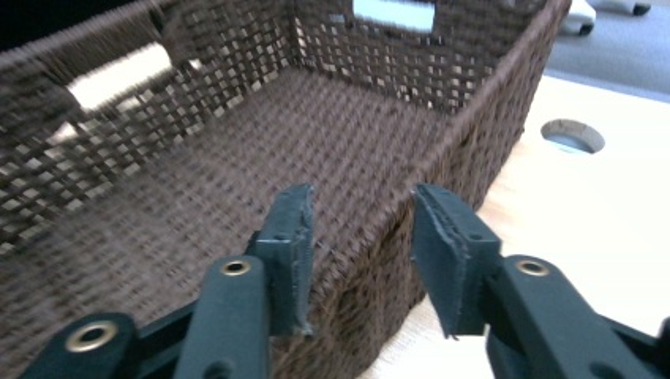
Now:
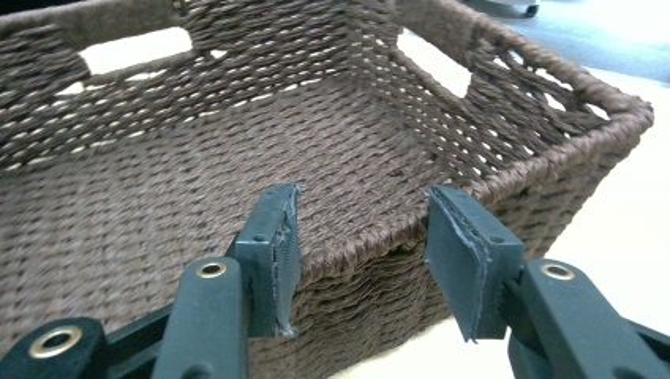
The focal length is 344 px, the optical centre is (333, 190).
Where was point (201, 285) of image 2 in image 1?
on the gripper
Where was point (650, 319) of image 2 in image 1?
out of view
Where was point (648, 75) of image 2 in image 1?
out of view
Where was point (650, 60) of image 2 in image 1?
out of view
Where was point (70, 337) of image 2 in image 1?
on the gripper
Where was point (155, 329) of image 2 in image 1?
on the gripper
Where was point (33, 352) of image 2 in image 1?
on the gripper
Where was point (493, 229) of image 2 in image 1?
on the gripper
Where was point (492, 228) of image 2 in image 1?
on the gripper
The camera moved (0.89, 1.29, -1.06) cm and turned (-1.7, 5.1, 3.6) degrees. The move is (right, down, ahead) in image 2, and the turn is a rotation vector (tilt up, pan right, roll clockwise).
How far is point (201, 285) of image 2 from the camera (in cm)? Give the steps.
Same point in image 1: it moves with the camera, so can't triangulate
Depth by eye ≈ 6.5 cm
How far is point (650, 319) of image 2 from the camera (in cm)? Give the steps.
Same point in image 1: out of view, so can't triangulate
Depth by eye ≈ 20.0 cm
